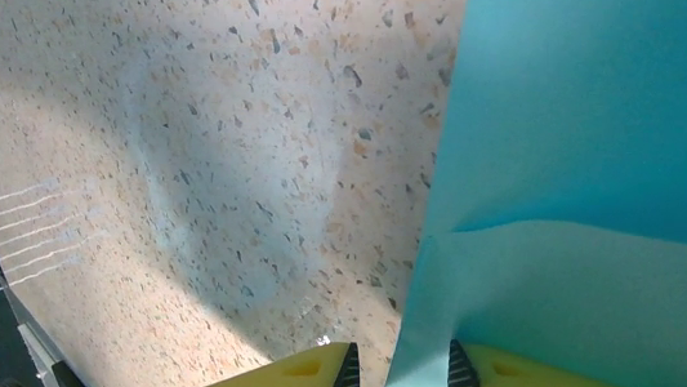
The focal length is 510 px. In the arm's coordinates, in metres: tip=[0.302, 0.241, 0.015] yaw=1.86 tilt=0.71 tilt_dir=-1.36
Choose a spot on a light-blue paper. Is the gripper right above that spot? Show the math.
Light-blue paper: at (618, 222)
Where the gripper would land: (432, 343)
Error right in the image ~ 0.028 m
Error up in the image ~ 0.034 m
Image right, in the arm's axes = (cos(yaw), sin(yaw)) = (cos(1.86), sin(1.86)) = (-0.285, 0.958)
Image up, in the arm's axes = (-sin(yaw), cos(yaw)) = (-0.958, -0.285)
Move = error right * image right + error up * image up = 0.028 * (-0.285, 0.958) + 0.034 * (-0.958, -0.285) = (-0.041, 0.017) m
New position = tip + move = (0.302, 0.241) + (-0.041, 0.017) = (0.261, 0.258) m
Length of the move = sqrt((-0.041)**2 + 0.017**2) = 0.044 m
Lined up (within 0.02 m)? 0.044 >= 0.02, so no
